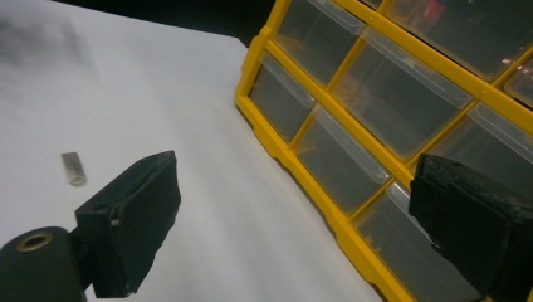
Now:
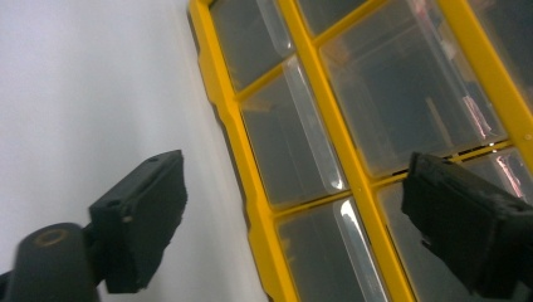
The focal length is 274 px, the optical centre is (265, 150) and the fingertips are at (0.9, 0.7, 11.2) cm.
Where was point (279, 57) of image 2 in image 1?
[308, 109]
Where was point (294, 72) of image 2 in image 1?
[321, 114]
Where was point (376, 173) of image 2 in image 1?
[406, 156]
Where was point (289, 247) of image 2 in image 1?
[373, 241]
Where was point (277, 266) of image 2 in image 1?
[368, 256]
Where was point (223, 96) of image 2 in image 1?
[280, 150]
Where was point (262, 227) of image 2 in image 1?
[344, 231]
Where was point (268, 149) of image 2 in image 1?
[326, 173]
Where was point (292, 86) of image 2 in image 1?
[324, 123]
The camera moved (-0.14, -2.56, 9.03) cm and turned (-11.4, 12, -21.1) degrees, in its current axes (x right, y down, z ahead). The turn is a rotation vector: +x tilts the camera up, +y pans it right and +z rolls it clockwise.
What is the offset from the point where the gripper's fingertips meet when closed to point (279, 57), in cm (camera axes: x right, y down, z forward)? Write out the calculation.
Match in image 1: (308, 109)
Lens distortion: small
With the camera's turn undone = (308, 109) rotated by (11.4, -12, 21.1) degrees = (274, 62)
Disparity in x = 274 − 279 = -5 px, too small to triangulate
Depth ≈ 24.2 cm
Right of the camera = (x − centre x) × depth ÷ focal length = (279 − 265) × 24.2 ÷ 274 = 1.2 cm
Down from the camera = (y − centre y) × depth ÷ focal length = (57 − 150) × 24.2 ÷ 274 = -8.2 cm
Offset = (right, down, depth) − fingertips = (1.2, -8.2, 24.2) − (0.9, 0.7, 11.2) = (0.3, -8.9, 13.0) cm
Is that point where the fingertips would close? no
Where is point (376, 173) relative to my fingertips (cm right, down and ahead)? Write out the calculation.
Match in image 1: (406, 156)
Lens distortion: small
With the camera's turn undone = (406, 156) rotated by (11.4, -12, 21.1) degrees = (340, 141)
Disparity in x = 340 − 376 = -36 px
Pixels from centre = 340 − 265 = 75 px
Depth = (focal length × move right − pixels from centre × move ahead) ÷ disparity = (274 × (-0.14) − 75 × 9.03) ÷ (-36) = (-38.36 − 677.25) ÷ (-36) = -715.61 ÷ (-36) = 19.9 cm
Right of the camera = (x − centre x) × depth ÷ focal length = (376 − 265) × 19.9 ÷ 274 = 8.1 cm
Down from the camera = (y − centre y) × depth ÷ focal length = (173 − 150) × 19.9 ÷ 274 = 1.7 cm
Offset = (right, down, depth) − fingertips = (8.1, 1.7, 19.9) − (0.9, 0.7, 11.2) = (7.2, 1.0, 8.7) cm
Is that point where the fingertips would close? no
